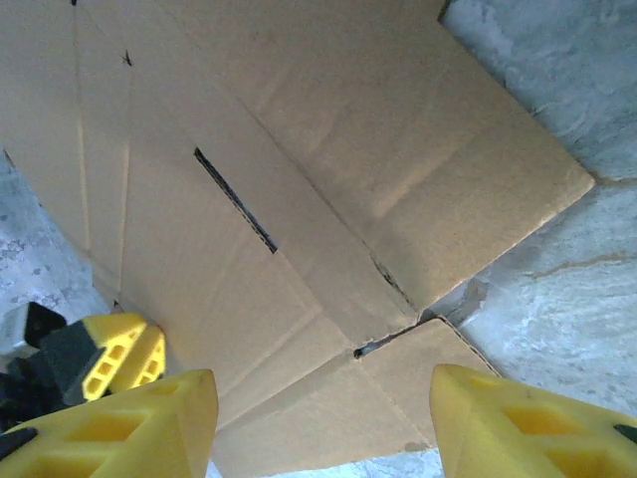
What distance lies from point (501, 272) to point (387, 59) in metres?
0.062

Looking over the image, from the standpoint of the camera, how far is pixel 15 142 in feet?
1.350

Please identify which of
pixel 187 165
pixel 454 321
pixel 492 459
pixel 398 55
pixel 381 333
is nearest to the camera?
pixel 492 459

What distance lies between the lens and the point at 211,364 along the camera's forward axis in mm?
282

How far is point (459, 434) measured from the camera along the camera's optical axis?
3.05 inches

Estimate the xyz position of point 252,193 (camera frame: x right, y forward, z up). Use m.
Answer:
(-0.028, 0.160, 0.019)

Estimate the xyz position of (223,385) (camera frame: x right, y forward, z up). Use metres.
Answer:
(-0.070, 0.282, -0.107)

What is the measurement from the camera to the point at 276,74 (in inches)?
4.89

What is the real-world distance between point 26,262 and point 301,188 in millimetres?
725

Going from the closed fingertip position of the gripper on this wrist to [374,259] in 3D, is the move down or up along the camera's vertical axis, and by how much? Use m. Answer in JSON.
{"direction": "up", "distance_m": 0.029}

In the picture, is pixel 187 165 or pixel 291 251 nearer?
pixel 291 251

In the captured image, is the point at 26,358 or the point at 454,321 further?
the point at 26,358

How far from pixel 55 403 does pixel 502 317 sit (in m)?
0.286

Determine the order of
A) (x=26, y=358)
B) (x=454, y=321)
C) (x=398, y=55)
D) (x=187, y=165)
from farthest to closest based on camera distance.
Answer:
(x=26, y=358) → (x=187, y=165) → (x=454, y=321) → (x=398, y=55)

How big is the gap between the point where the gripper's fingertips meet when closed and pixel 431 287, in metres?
0.046

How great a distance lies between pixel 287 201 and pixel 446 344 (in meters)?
0.075

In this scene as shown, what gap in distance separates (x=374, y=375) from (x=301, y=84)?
11.2cm

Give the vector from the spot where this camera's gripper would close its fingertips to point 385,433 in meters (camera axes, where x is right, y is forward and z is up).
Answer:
(0.027, 0.074, -0.048)

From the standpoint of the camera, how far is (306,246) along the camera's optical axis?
150mm

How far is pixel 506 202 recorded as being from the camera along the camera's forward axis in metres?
0.092

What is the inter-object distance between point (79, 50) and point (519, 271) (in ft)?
0.807

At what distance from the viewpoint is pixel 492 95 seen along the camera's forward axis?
3.33 inches

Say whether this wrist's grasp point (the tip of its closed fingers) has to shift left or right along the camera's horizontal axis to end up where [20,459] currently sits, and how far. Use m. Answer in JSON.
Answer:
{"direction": "left", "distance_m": 0.046}

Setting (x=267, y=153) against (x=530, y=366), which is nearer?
(x=530, y=366)

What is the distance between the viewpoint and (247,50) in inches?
5.05

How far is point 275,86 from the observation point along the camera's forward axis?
4.98 inches

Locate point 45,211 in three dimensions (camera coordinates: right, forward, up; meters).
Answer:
(-0.327, 0.458, 0.033)
